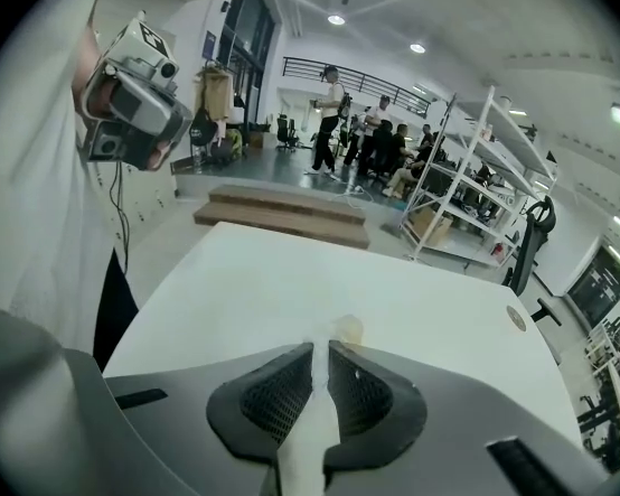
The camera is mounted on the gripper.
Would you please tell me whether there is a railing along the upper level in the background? Yes, there is a dark railing along the upper level.
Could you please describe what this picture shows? A gripper with two dark, textured fingers is held over a white tabletop in a large, bright indoor space, with someone in white holding another device on the left and several people, steps and white shelving in the background.
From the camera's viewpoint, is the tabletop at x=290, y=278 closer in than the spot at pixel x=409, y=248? Yes
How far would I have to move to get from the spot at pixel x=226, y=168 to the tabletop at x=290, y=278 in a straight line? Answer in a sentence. I'd say 279.3cm.
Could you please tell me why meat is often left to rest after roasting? Resting lets the juices settle back through the meat, so less is lost when it is carved.
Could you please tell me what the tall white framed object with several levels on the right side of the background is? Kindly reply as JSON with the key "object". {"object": "shelving unit"}
